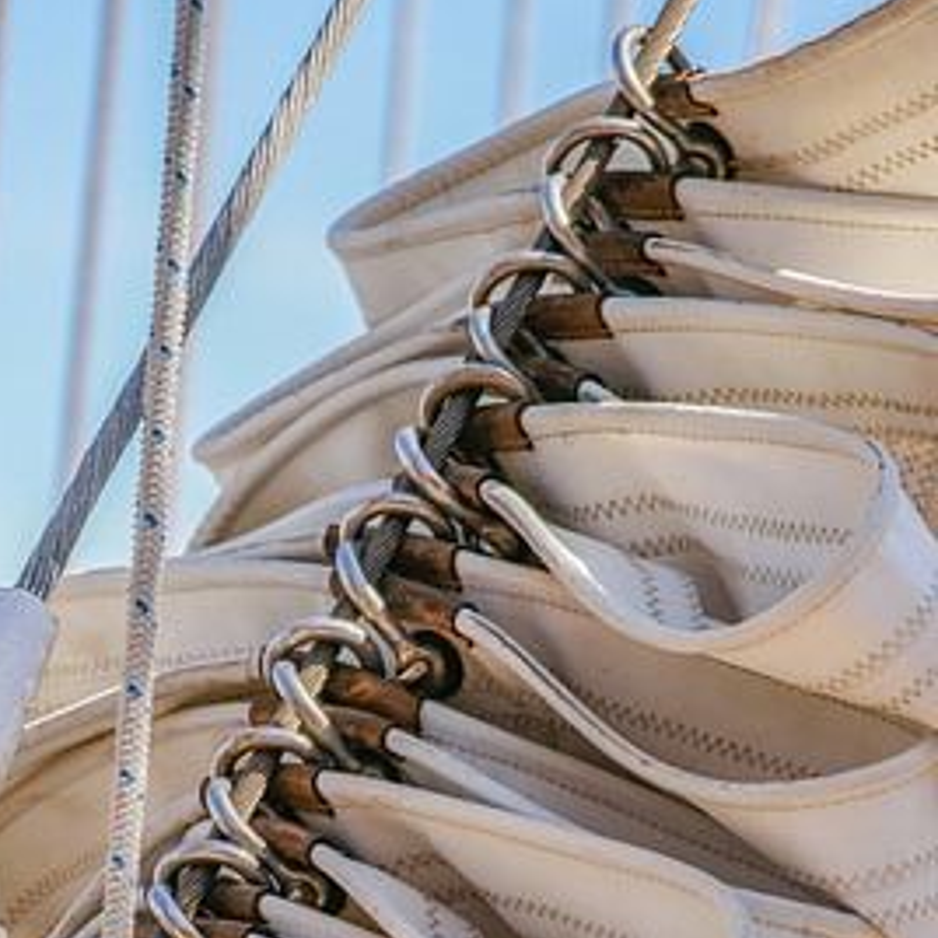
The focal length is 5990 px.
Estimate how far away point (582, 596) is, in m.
2.257
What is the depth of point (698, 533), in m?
2.291
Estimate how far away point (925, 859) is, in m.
2.182
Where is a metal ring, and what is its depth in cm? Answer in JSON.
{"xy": [376, 607], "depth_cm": 230.0}
